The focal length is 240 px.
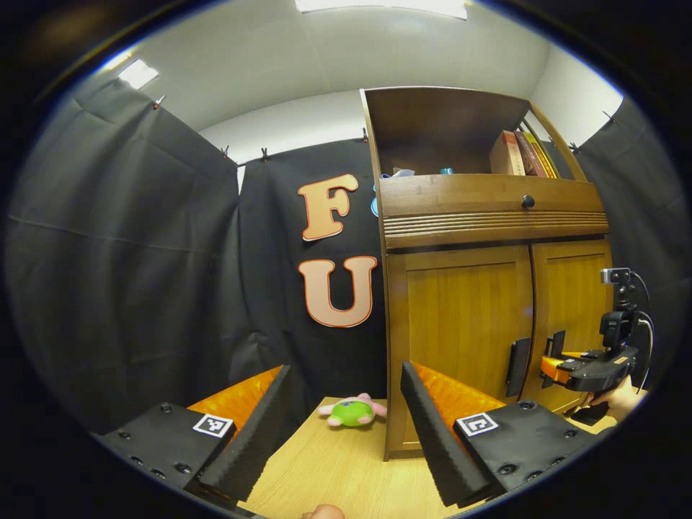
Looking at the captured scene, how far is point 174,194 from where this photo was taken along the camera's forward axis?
24.78 inches

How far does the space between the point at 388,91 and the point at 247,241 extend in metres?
0.891

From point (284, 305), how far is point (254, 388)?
2.960ft

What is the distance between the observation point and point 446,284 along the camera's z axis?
1.214ft

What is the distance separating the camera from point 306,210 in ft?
3.315

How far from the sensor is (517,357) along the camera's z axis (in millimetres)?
294

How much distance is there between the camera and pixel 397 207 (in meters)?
0.394

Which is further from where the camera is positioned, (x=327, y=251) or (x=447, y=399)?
(x=327, y=251)

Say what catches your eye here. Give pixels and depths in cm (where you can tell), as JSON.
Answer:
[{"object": "shoe cabinet", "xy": [497, 216], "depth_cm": 35.1}, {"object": "counter", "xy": [331, 468]}, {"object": "small plush toy", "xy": [353, 411], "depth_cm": 59.8}]

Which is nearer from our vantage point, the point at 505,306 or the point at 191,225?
the point at 505,306

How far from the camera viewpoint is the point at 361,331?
2.916ft

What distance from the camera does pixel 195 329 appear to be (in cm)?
63.5

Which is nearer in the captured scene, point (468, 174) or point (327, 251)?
point (468, 174)

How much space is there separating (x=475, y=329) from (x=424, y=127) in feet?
2.442

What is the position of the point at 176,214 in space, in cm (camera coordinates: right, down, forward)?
(-59.6, -18.4, 64.2)

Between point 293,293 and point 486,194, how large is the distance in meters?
0.836

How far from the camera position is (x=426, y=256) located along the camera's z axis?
381 millimetres

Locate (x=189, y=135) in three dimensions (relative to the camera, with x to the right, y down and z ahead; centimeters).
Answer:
(-67.4, -61.8, 68.7)
